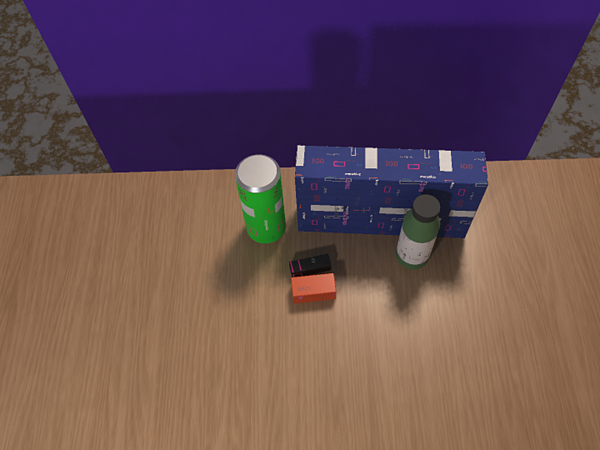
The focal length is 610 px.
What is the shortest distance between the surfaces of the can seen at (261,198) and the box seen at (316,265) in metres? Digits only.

0.04

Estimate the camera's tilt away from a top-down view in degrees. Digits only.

29

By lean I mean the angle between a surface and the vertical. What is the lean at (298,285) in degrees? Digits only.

90

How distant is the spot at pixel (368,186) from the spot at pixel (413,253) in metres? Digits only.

0.11

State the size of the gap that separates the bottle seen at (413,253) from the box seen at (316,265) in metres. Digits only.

0.09

